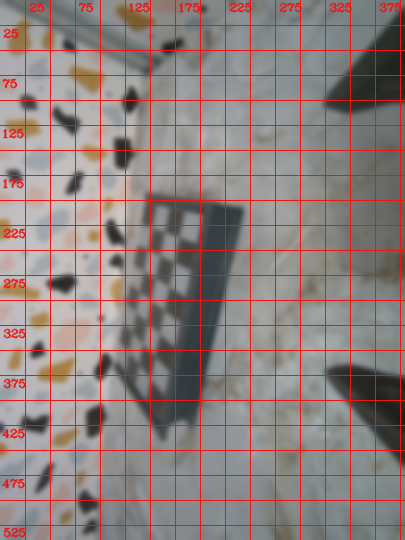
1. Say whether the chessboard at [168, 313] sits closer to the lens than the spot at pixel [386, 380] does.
no
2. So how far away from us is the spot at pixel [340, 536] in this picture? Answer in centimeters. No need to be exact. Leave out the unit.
20
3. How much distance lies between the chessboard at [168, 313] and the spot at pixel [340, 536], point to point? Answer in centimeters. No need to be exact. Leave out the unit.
20
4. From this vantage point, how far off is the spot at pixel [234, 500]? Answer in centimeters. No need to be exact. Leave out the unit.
27
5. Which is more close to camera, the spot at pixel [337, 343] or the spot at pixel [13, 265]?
spot at pixel [337, 343]
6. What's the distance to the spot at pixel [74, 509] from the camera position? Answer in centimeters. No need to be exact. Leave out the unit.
51
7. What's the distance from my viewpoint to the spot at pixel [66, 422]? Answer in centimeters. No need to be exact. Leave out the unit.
48
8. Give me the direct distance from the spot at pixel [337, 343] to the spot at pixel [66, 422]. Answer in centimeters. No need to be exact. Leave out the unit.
47
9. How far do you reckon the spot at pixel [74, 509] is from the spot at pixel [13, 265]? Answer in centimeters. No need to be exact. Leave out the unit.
45
